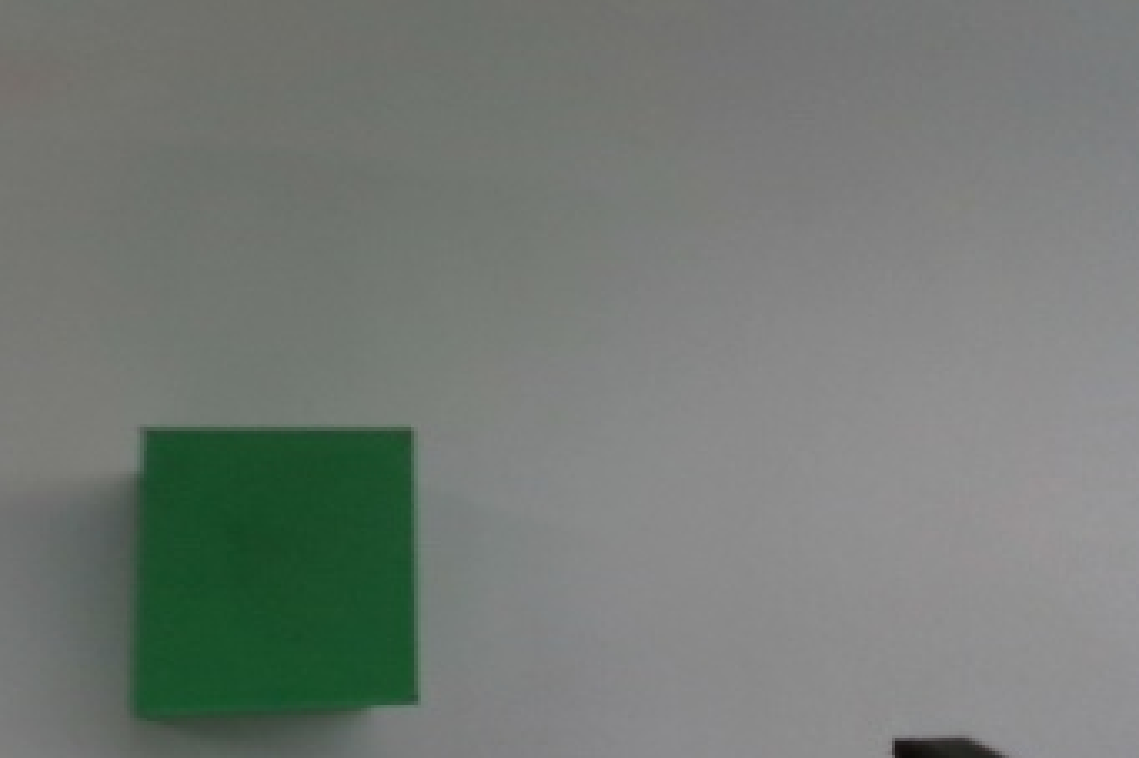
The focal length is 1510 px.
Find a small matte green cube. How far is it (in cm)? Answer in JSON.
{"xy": [278, 509], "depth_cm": 25.8}
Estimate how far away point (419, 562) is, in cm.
31.7
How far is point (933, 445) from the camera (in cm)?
33.3
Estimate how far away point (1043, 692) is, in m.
0.324
